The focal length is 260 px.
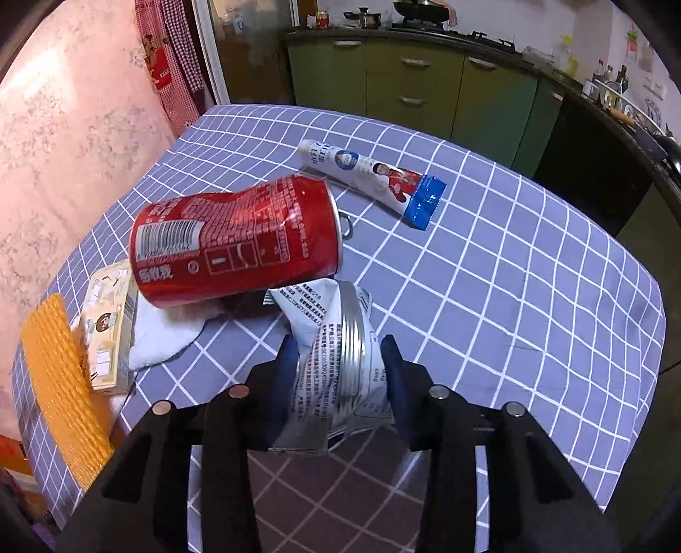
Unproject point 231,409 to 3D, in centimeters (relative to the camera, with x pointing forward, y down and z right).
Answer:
(6.7, 3.9, -3.2)

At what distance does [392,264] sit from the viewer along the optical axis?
16.1 cm

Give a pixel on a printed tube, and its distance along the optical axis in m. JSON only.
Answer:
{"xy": [375, 177], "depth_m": 0.175}

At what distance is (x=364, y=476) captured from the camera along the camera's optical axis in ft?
0.322

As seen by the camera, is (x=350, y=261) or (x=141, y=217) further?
(x=350, y=261)

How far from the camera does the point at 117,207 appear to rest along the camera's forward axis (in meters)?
0.237

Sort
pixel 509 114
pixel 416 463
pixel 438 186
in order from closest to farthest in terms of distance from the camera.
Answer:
pixel 416 463, pixel 438 186, pixel 509 114

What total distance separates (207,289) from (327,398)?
2.86 inches

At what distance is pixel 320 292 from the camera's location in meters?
0.113

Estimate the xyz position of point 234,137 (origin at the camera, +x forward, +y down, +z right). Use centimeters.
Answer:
(27.1, -17.4, -12.6)

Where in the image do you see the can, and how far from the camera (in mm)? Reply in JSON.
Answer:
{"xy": [236, 240], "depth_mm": 104}

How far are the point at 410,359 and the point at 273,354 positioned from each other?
0.073 meters

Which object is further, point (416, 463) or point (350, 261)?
point (350, 261)

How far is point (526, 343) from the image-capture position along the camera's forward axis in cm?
12.5

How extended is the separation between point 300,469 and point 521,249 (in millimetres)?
201

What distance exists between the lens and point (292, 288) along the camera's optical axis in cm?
11.4

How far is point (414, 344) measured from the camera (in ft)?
0.438

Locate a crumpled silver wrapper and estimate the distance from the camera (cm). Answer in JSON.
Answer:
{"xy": [341, 353], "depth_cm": 9.7}

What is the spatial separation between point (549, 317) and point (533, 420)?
0.113m

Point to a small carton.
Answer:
[109, 328]

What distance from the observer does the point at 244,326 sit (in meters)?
0.145
